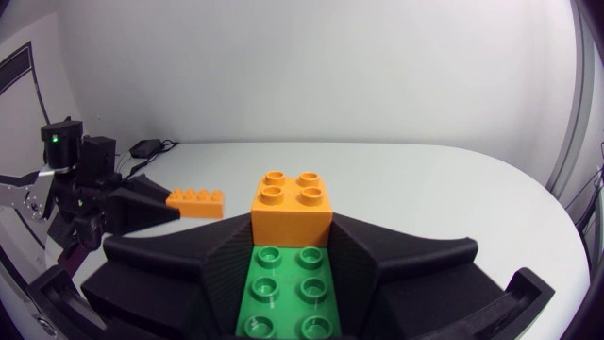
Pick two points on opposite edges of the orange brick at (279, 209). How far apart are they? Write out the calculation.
True size ≈ 3.3 cm
Edge pixels: (251, 209), (330, 209)
Size in pixels = 330 − 251 = 79 px
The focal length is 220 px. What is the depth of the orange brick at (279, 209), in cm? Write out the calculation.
Depth = focal length × true size ÷ size in pixels = 220 × 3.3 ÷ 79 = 9.2 cm
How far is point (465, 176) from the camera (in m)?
0.42
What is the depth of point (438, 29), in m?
0.39
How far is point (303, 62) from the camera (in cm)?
58.8
